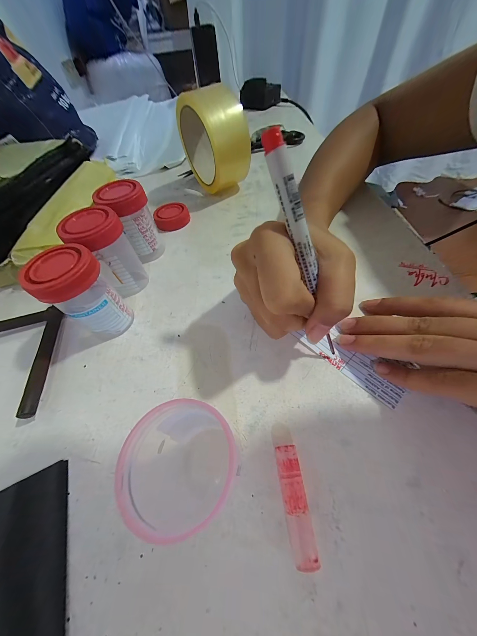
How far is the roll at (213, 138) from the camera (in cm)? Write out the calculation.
Opposite edges: (201, 87), (231, 188)
Real span ≈ 13.6 cm
Span in the image = √((231 − 201)² + (188 − 87)²) = 105 px
Focal length ≈ 210 px
Distance = focal length × real span / span in the image = 210 × 13.6 / 105 = 27.2 cm
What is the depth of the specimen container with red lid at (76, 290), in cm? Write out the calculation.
Opposite edges: (26, 264), (131, 325)
Real span ≈ 9.1 cm
Span in the image = √((131 − 26)² + (325 − 264)²) = 121 px
Distance = focal length × real span / span in the image = 210 × 9.1 / 121 = 15.8 cm
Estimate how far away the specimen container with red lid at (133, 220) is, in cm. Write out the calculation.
Opposite edges: (106, 184), (163, 253)
Real span ≈ 9.0 cm
Span in the image = √((163 − 106)² + (253 − 184)²) = 89 px
Distance = focal length × real span / span in the image = 210 × 9.0 / 89 = 21.2 cm
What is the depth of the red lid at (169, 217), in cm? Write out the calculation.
Opposite edges: (153, 216), (190, 216)
Real span ≈ 4.7 cm
Span in the image = 190 − 153 = 37 px
Distance = focal length × real span / span in the image = 210 × 4.7 / 37 = 26.7 cm
